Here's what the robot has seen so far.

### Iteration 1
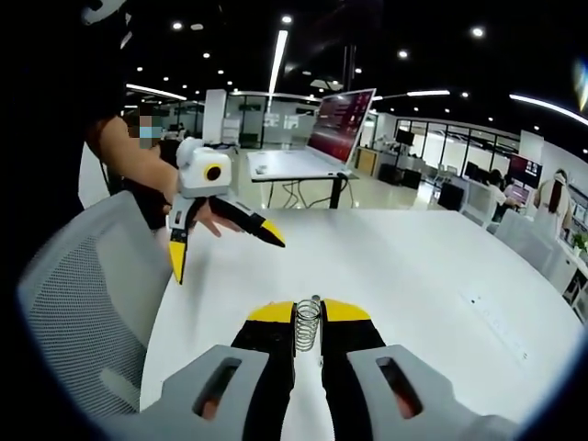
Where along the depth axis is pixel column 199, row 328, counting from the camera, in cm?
about 21.3 centimetres

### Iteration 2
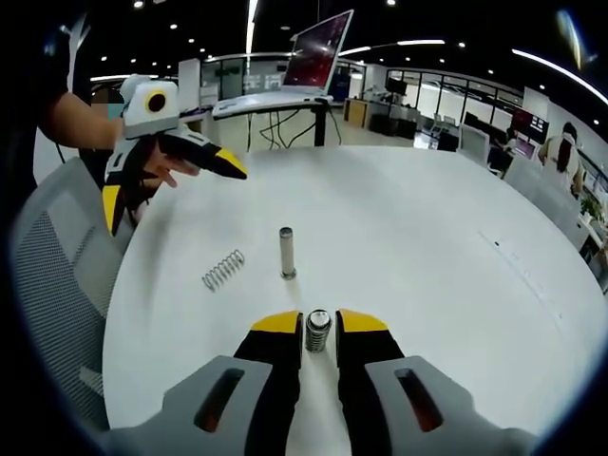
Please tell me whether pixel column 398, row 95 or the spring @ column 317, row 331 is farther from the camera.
pixel column 398, row 95
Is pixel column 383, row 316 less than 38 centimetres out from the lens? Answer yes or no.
yes
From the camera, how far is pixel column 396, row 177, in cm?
about 42.3 centimetres

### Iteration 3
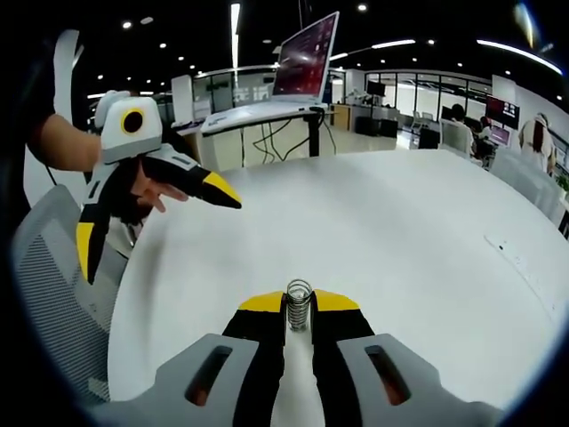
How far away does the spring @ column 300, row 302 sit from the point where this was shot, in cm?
about 11.5 centimetres
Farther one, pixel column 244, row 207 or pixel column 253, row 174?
pixel column 253, row 174
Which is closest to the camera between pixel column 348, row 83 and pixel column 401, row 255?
pixel column 401, row 255
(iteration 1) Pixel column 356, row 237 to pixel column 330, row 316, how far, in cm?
about 43.3 centimetres
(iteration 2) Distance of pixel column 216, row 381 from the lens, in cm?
about 4.4 centimetres
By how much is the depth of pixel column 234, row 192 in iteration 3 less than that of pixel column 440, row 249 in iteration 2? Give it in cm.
5.3 centimetres
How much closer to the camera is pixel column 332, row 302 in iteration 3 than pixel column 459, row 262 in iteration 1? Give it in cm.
31.8 centimetres
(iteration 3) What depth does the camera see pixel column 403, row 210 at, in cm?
about 28.5 centimetres
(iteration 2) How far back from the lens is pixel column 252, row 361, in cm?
about 5.8 centimetres
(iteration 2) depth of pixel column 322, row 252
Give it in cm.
about 23.2 centimetres
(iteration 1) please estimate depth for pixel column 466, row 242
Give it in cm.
about 52.4 centimetres
